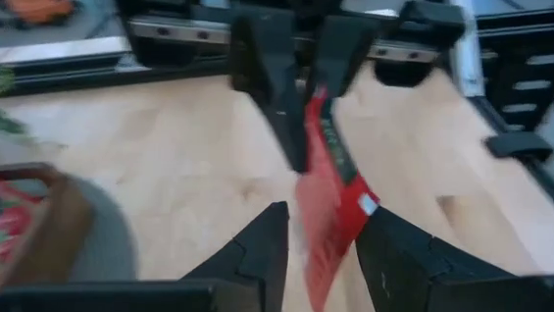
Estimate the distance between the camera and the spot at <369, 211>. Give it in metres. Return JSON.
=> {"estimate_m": 0.088}
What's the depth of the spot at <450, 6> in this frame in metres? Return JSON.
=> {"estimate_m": 0.172}
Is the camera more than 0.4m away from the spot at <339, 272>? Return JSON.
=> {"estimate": false}
